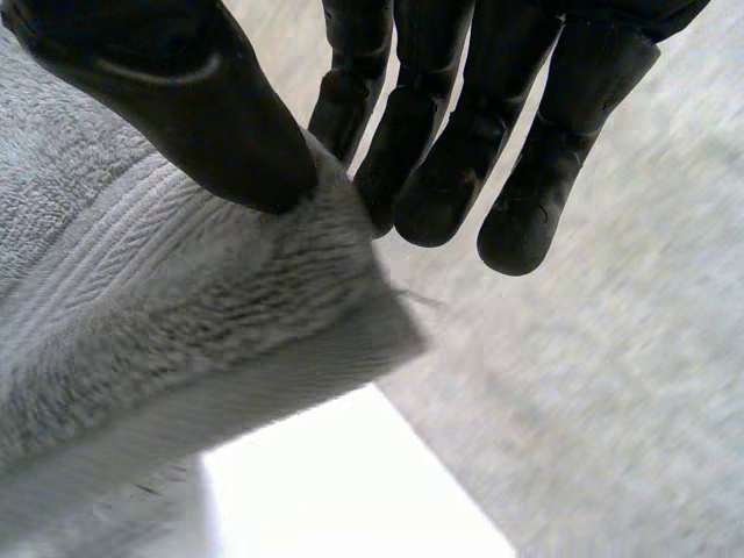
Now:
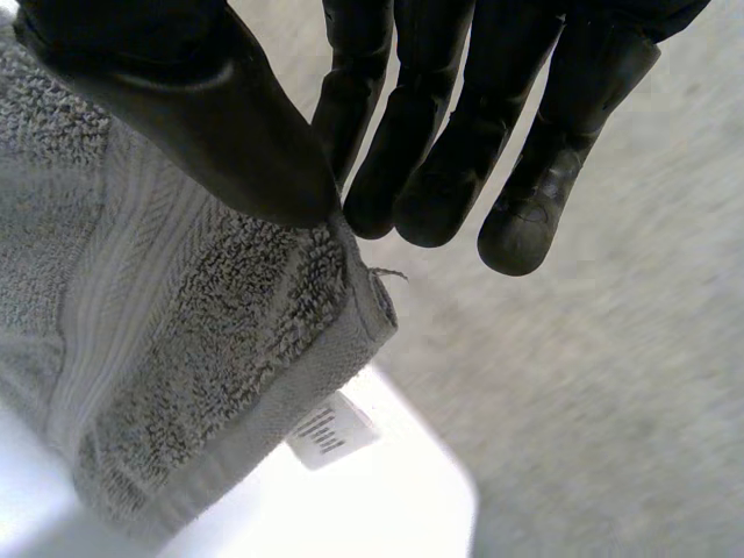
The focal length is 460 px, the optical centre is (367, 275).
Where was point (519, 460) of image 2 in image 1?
out of view
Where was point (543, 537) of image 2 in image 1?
out of view
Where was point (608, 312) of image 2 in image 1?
[723, 418]
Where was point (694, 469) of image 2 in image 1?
out of view
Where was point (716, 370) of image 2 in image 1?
out of view
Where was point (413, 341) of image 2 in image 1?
[488, 445]
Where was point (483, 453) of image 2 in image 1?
out of view
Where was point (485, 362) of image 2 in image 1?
[574, 472]
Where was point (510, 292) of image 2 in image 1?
[599, 392]
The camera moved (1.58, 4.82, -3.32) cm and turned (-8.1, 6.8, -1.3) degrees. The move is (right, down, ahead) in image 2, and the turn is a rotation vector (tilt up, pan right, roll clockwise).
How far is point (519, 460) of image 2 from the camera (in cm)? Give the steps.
Same point in image 1: out of view, so can't triangulate
Depth by eye ≈ 73.6 cm
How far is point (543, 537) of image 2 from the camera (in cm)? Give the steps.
Same point in image 1: out of view, so can't triangulate
Depth by eye ≈ 74.9 cm
